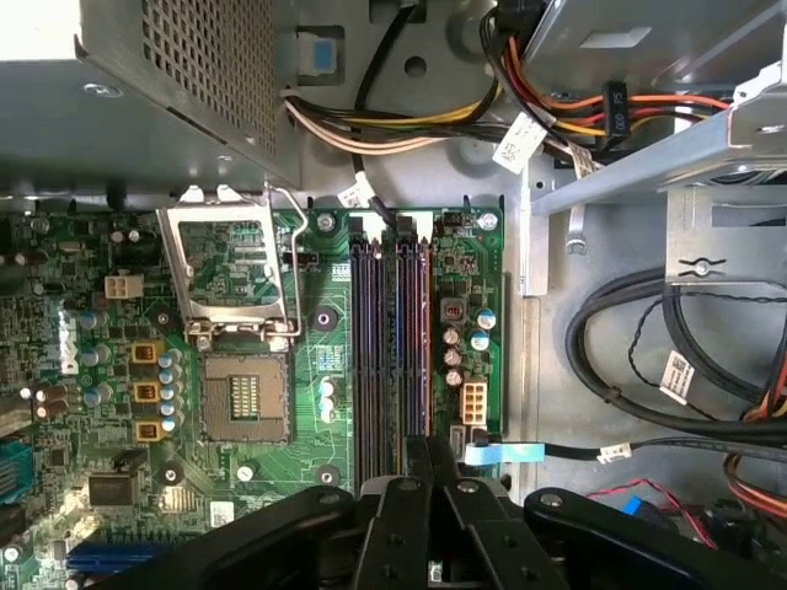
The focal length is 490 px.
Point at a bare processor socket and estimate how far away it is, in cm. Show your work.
Pixel: (246, 400)
Endpoints: (203, 398), (288, 398)
Apparent span = 288 - 203 = 85 px
Actual span ≈ 4.0 cm
Distance = focal length · actual span / apparent span = 490 · 4.0 / 85 = 23.1 cm
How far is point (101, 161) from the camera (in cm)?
15.5
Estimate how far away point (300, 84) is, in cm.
22.0
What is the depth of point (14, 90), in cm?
8.8
